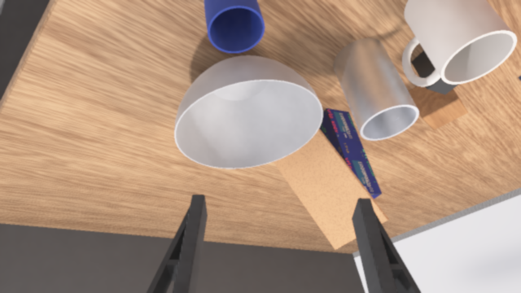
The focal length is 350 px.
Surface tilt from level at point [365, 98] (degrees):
90°
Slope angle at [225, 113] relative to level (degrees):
47°
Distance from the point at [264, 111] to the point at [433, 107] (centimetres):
26.0 cm
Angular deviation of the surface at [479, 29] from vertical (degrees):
0°
